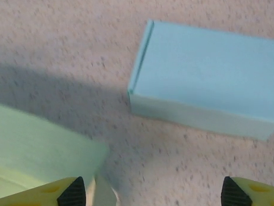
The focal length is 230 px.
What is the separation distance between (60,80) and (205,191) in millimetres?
209

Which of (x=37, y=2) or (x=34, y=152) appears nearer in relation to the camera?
(x=34, y=152)

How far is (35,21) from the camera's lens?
1.117 feet

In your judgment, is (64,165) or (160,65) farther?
(160,65)

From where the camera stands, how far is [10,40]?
32.7 cm

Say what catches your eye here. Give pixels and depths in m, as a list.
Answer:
- blue box [208, 79]: 0.231 m

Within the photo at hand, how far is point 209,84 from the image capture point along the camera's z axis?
0.228 metres

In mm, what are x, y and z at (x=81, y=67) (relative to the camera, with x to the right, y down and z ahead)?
(-70, -45, 299)

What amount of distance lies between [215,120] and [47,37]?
24.8 centimetres

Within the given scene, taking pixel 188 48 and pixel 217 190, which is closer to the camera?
pixel 217 190

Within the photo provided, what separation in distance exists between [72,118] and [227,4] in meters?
0.272

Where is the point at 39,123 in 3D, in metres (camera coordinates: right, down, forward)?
(-0.063, 0.013, 0.155)

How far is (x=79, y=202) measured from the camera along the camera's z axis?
0.291ft

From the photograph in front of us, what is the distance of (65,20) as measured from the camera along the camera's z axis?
33.8 cm

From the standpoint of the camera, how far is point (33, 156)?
143 mm

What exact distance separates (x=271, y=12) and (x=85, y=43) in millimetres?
269

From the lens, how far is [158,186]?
0.229 metres

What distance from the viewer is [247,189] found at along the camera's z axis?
74mm
